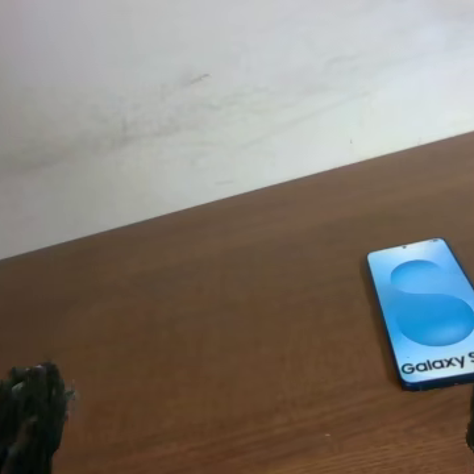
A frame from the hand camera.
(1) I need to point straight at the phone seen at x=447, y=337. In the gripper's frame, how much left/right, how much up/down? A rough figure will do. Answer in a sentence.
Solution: Move 121 mm right and 124 mm down.
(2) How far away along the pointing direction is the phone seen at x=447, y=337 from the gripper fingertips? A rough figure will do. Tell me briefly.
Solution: 170 mm more.
